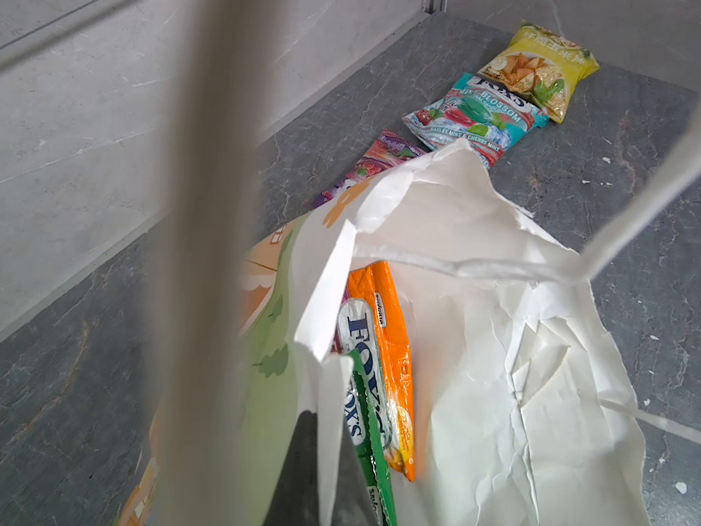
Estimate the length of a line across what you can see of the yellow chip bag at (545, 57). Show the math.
Real size ≈ 10.2 cm
Edges: (523, 95), (559, 35)
Apparent size = √((559 - 523)² + (95 - 35)²) = 70 px
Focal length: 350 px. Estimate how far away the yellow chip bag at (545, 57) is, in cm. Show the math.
Depth = focal length · real size / apparent size = 350 · 10.2 / 70 = 51.0 cm
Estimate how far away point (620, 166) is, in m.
0.42
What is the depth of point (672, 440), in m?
0.28
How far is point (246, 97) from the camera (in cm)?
49.6
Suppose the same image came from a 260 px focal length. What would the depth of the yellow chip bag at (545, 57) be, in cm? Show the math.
Depth = focal length · real size / apparent size = 260 · 10.2 / 70 = 37.9 cm
